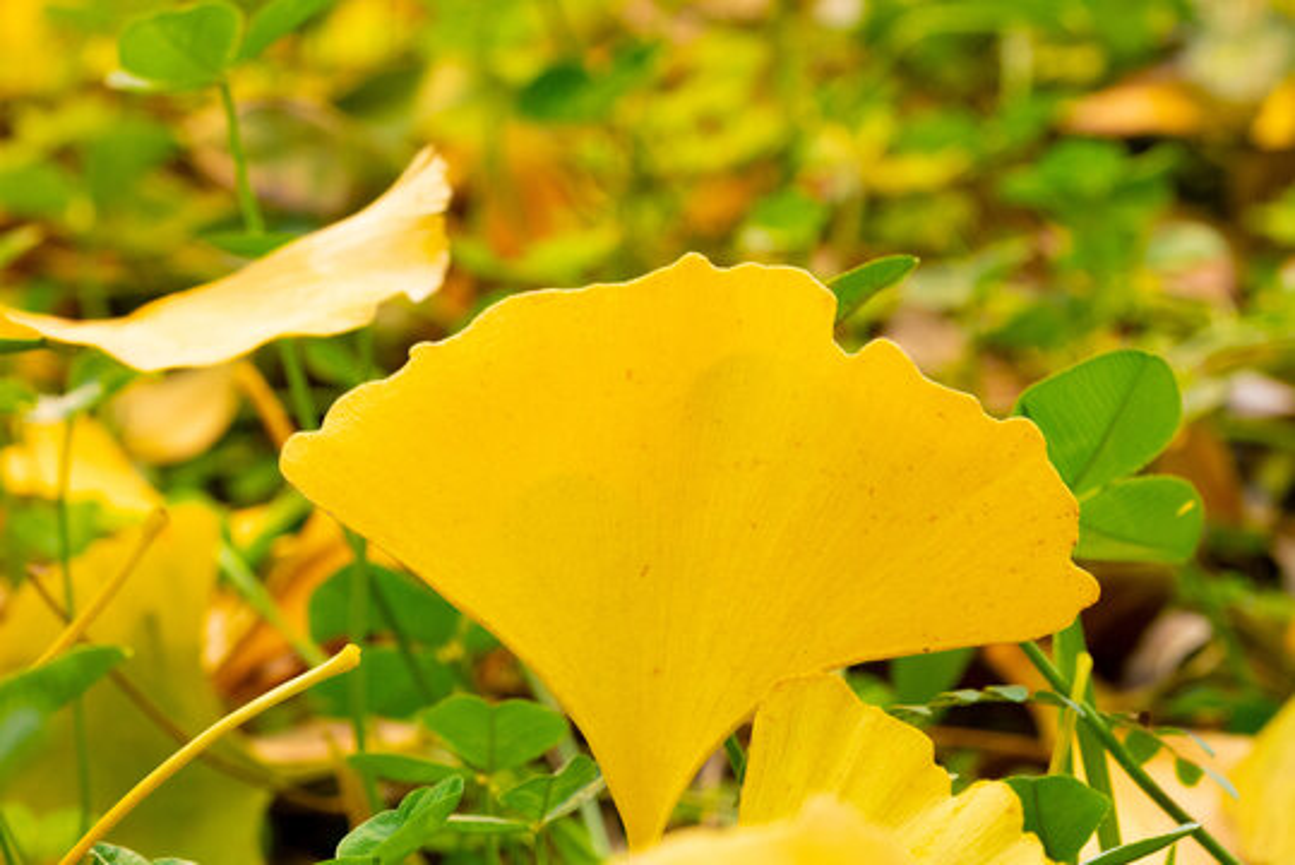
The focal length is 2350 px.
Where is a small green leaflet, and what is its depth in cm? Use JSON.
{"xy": [1103, 416], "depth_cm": 21.6}
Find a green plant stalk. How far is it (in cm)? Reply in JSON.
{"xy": [70, 611], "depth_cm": 24.5}
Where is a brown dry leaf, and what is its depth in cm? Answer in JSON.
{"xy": [1137, 109], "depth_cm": 51.7}
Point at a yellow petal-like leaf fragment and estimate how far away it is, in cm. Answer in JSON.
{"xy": [695, 500], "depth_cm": 19.0}
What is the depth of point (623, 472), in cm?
19.0
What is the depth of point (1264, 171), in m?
0.526
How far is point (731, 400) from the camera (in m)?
0.189
